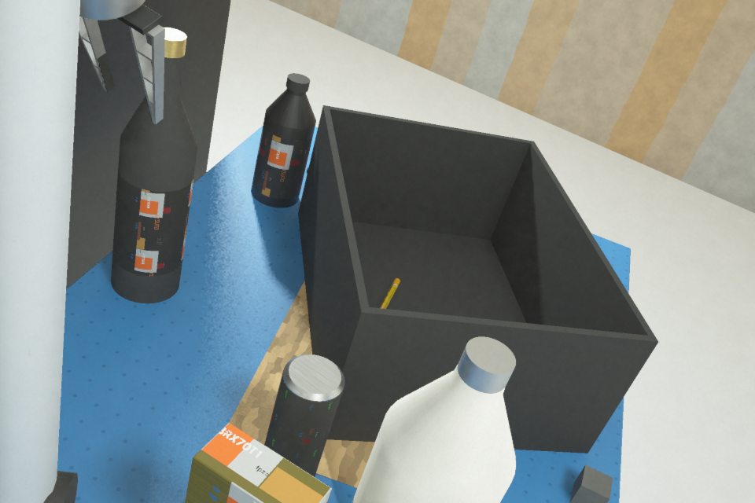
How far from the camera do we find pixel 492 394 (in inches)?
16.89

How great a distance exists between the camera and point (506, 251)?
1074mm

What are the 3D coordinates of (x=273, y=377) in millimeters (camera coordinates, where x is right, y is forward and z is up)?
(-111, 800, -134)

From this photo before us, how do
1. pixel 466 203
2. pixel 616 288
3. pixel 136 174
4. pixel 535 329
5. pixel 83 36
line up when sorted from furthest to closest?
pixel 466 203 → pixel 616 288 → pixel 136 174 → pixel 535 329 → pixel 83 36

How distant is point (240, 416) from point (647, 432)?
1490 millimetres

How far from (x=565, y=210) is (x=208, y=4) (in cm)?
64.1

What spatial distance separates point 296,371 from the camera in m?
0.629

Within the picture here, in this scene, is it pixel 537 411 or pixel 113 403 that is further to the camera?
pixel 537 411

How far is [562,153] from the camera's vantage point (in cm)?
323.7

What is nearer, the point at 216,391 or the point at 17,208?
the point at 17,208

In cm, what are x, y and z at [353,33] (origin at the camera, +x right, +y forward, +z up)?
(-11.9, 372.3, 107.8)

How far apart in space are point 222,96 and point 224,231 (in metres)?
1.995

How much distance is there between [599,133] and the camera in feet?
11.135

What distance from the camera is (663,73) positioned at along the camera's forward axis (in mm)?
3167

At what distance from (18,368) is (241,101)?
99.85 inches

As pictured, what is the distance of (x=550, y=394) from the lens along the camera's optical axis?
0.758 meters

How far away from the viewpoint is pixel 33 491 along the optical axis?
1.598 ft
